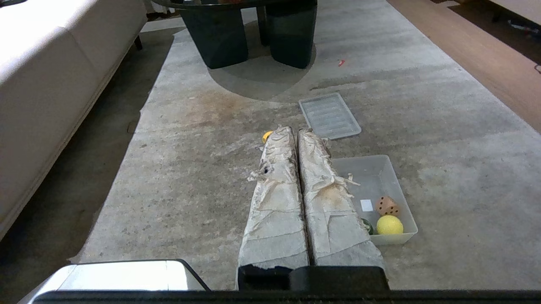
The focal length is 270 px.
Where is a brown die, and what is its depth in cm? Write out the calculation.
Location: (387, 207)
Endpoints: (377, 205), (397, 206)
Apparent span = √((397 - 377)² + (206 - 205)²) = 20 px
Actual span ≈ 5.3 cm
Distance from the camera = focal length · actual span / apparent span = 270 · 5.3 / 20 = 71.5 cm
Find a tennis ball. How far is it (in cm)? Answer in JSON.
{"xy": [389, 226], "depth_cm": 70.8}
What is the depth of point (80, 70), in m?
1.078
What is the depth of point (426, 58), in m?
1.366
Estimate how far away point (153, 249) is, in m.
0.806
